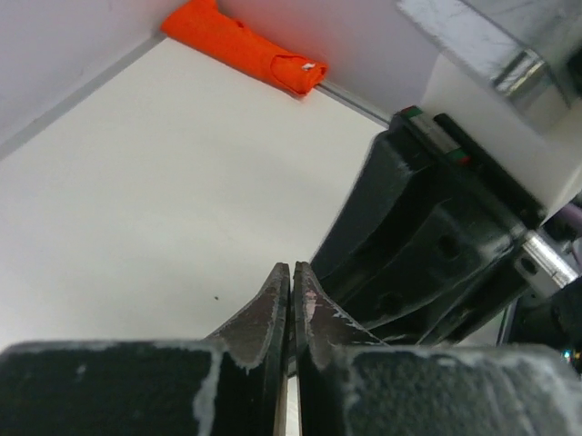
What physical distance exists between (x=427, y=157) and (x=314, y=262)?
0.212 feet

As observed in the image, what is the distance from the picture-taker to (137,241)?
508 millimetres

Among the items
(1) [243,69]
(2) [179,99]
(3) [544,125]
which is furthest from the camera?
(1) [243,69]

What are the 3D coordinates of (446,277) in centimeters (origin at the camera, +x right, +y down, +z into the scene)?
(4.9, 1.9, 12.3)

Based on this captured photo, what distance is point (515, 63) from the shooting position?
7.9 centimetres

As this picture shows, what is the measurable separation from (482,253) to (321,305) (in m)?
0.049

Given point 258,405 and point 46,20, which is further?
point 46,20

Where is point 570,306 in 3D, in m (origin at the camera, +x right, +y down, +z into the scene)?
(0.327, 0.104, 0.450)

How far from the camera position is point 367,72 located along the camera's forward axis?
736mm

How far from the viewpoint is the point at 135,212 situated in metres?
0.527

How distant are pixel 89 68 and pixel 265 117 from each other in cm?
28.5

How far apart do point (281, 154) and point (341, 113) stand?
0.502 ft

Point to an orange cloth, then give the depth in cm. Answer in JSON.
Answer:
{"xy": [246, 48], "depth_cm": 69.8}

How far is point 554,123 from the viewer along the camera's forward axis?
9.7 cm

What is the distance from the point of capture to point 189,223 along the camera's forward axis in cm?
53.3

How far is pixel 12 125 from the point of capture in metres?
0.551

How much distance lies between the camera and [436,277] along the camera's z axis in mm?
126

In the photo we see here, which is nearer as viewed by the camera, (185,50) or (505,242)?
(505,242)
